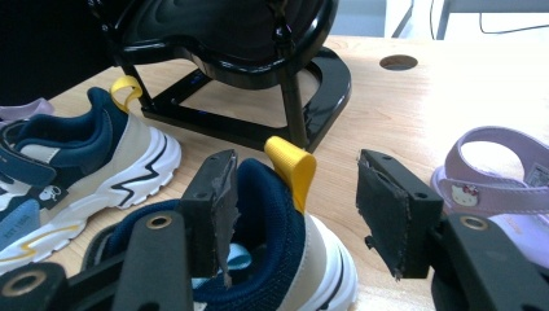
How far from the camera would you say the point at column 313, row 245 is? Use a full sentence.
From the lens, the point at column 313, row 245 is about 5.7 inches away.
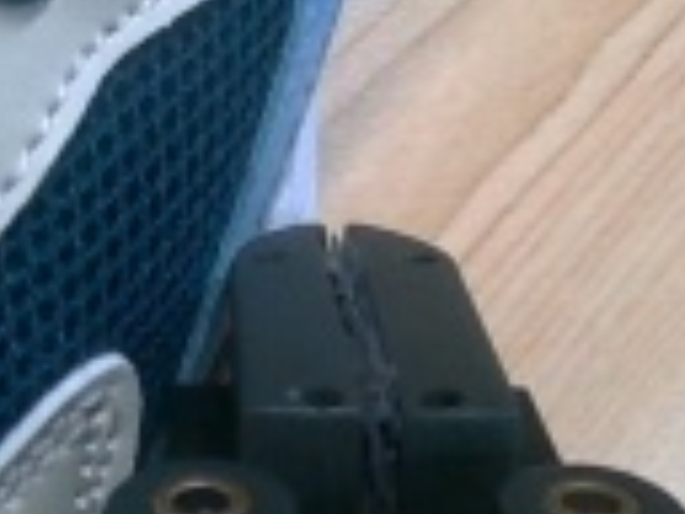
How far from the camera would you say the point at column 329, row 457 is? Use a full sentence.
From the lens, the point at column 329, row 457 is about 3.2 inches away.
